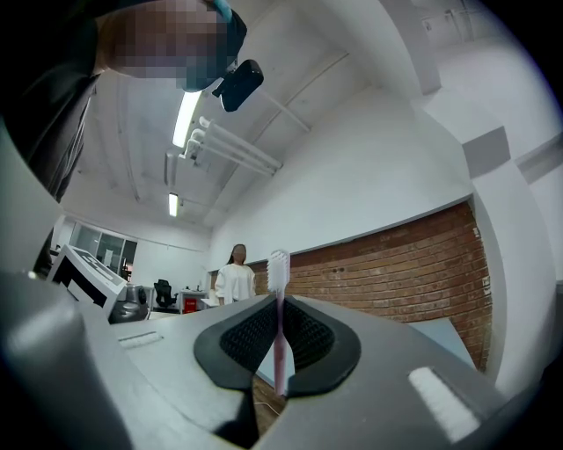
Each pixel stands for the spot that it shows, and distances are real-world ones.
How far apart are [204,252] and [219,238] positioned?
110.5cm

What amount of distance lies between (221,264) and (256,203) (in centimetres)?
177.8

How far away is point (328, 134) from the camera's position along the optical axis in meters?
1.294

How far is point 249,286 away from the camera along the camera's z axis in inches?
56.69

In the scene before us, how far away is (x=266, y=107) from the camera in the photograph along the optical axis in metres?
1.424

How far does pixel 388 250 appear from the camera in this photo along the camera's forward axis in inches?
30.37

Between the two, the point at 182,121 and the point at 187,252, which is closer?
the point at 182,121

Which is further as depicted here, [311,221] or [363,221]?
[311,221]

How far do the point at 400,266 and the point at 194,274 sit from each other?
4724 millimetres

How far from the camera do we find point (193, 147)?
4.752 feet

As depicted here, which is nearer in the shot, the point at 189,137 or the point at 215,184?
the point at 189,137

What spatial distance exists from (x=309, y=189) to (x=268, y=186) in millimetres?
873

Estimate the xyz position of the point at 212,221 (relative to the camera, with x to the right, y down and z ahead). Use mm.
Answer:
(-2259, -190, 4021)

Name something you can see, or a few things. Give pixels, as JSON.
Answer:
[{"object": "toothbrush", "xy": [280, 326]}]

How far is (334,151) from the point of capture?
1.176 meters

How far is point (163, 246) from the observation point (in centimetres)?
320.5

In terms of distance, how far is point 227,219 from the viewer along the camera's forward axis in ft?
10.988

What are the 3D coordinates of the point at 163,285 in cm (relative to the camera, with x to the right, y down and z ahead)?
(-287.9, 141.3, 242.5)
